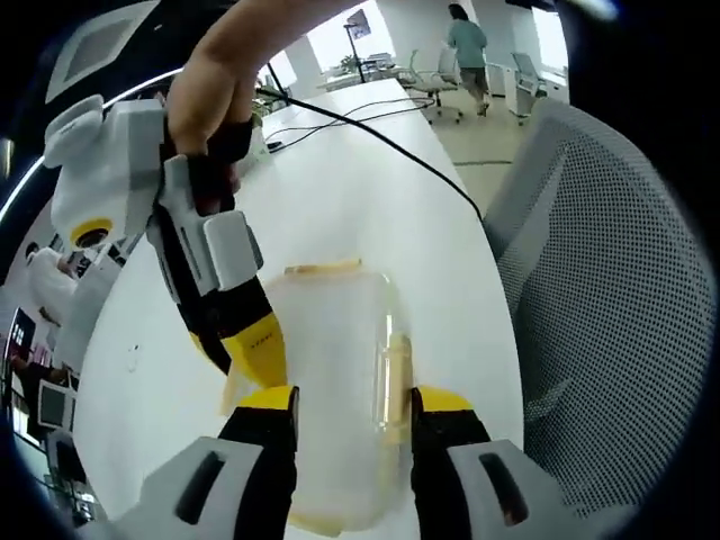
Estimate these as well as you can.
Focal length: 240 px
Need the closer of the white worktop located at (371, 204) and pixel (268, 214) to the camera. the white worktop located at (371, 204)
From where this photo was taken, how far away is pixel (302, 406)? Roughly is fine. 185 mm
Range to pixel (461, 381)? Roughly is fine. 163 mm
